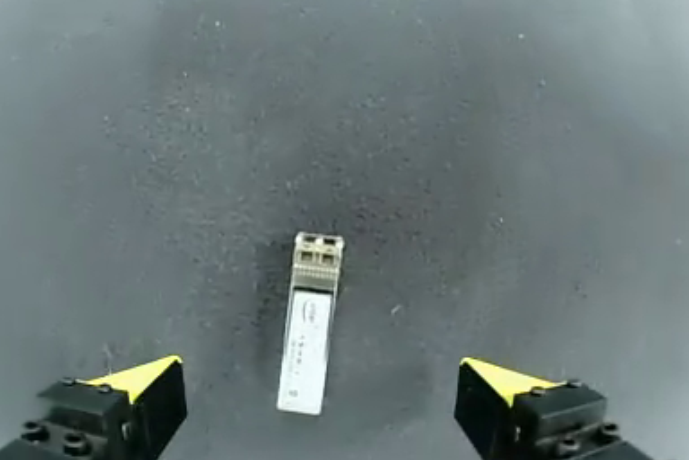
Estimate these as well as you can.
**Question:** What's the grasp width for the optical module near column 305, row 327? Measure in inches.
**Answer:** 0.5

